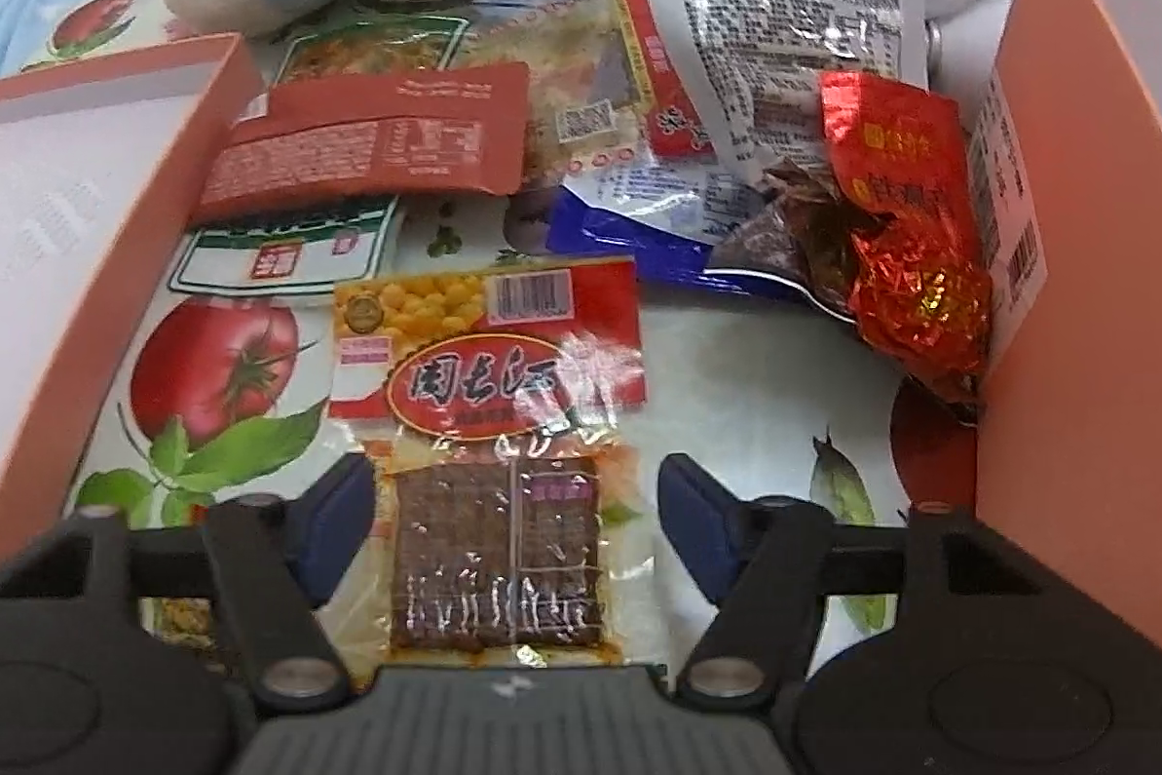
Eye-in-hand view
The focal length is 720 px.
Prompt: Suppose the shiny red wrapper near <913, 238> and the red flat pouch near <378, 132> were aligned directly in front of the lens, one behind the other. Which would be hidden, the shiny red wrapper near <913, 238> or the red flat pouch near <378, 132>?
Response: the red flat pouch

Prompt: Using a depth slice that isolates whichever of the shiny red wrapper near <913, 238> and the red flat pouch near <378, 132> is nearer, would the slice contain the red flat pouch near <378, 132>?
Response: no

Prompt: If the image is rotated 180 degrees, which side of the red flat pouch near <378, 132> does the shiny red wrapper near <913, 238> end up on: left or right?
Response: left

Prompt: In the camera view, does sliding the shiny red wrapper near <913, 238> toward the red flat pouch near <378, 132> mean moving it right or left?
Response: left

